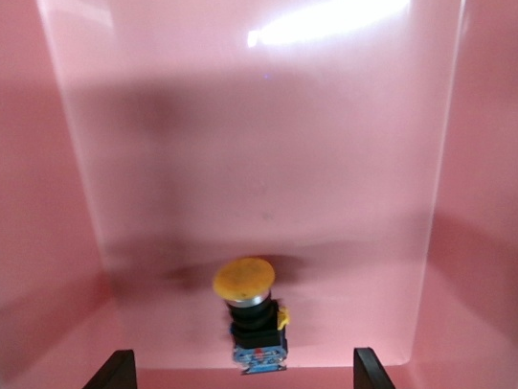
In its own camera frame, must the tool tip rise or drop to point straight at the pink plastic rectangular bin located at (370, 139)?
Shift up.
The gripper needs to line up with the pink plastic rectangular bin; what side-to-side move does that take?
7.0 centimeters to the right or so.
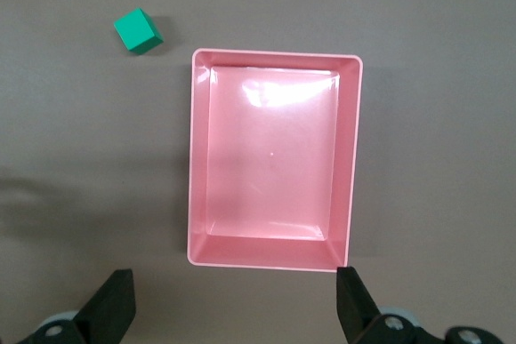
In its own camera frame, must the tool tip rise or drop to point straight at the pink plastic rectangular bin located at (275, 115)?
Shift up.
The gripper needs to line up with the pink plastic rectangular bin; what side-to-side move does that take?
4.4 centimeters to the right or so.
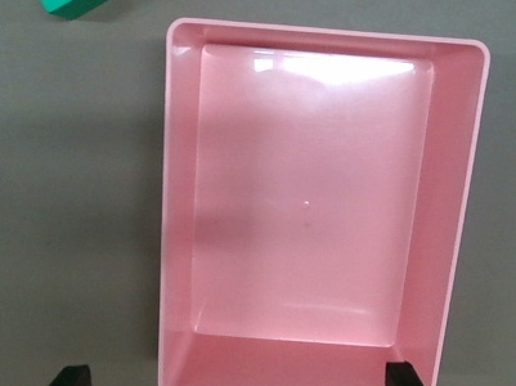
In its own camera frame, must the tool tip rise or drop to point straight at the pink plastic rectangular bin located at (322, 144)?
Shift up.
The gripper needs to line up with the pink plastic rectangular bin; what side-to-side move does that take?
6.3 centimeters to the right or so.
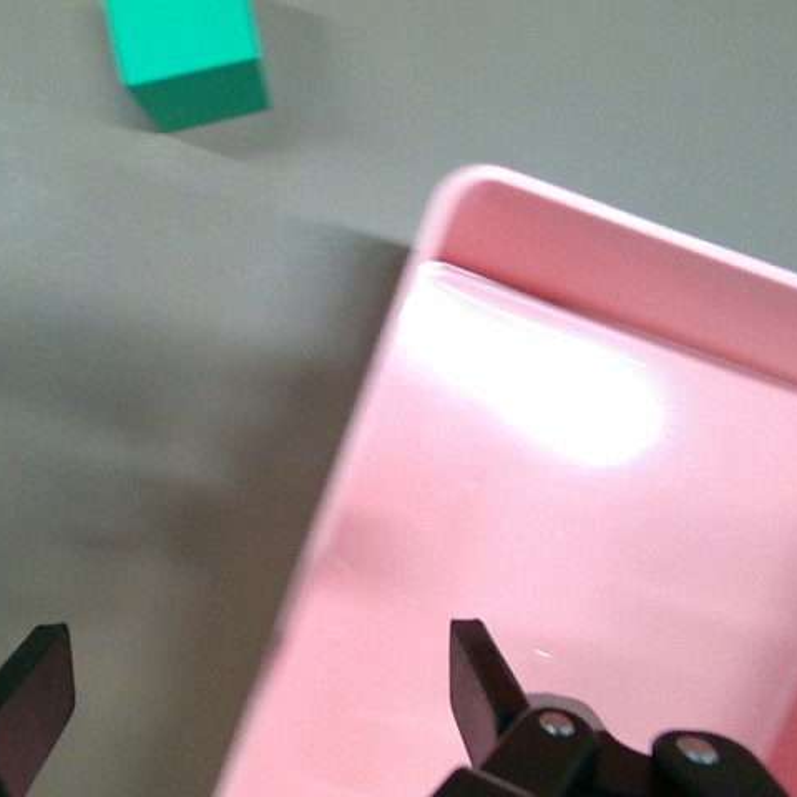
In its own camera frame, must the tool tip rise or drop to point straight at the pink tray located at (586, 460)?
Shift up.
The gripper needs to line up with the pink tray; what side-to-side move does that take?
13.4 centimeters to the right or so.
